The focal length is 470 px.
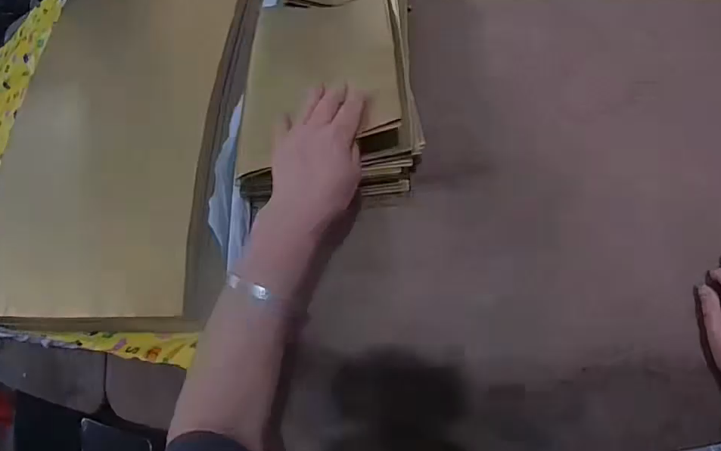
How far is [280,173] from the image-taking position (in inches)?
16.05

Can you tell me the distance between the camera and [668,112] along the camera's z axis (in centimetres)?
41.8

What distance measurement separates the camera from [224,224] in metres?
0.475

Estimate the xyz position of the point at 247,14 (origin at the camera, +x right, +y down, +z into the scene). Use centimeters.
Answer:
(-16.5, -28.1, 57.5)

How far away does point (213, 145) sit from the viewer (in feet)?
1.587

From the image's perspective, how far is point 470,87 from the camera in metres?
0.506

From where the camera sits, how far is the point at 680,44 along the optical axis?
0.436m

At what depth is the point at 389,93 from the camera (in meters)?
0.428

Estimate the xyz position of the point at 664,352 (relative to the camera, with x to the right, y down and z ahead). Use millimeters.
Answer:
(277, 124, 355)

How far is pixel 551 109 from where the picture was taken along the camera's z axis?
460 millimetres

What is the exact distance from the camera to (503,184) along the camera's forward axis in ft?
1.485

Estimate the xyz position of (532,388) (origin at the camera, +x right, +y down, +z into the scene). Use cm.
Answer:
(15.0, 15.0, 38.2)
